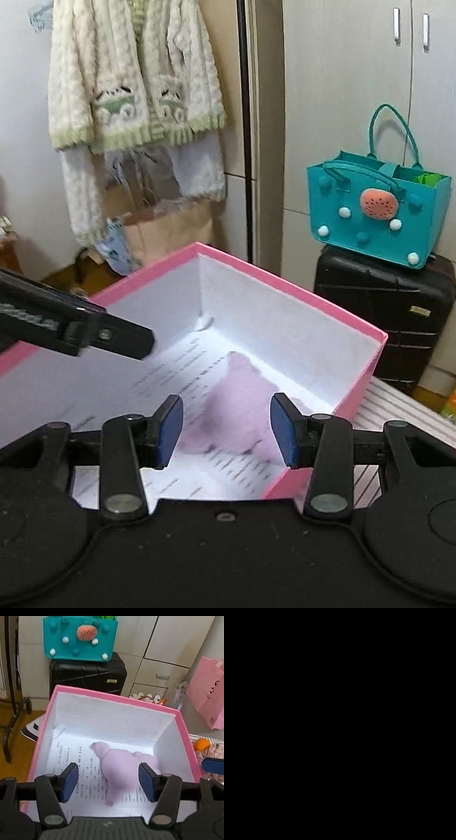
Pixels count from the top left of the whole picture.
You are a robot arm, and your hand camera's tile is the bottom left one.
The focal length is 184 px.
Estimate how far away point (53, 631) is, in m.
0.65
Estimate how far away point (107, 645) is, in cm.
73.2
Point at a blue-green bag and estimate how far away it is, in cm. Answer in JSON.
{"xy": [79, 636], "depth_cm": 65.4}
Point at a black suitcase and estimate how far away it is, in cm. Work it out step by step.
Location: (86, 674)
Opposite edges: (49, 676), (127, 673)
Span in pixels = √((127 - 49)² + (676 - 673)²) = 78 px
Real span ≈ 35.6 cm
Depth = focal length × real span / span in pixels = 184 × 35.6 / 78 = 84.0 cm
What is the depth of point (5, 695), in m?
1.19
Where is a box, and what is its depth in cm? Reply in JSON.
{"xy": [185, 741], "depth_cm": 26.3}
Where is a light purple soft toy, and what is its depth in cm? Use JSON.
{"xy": [124, 765], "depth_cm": 29.0}
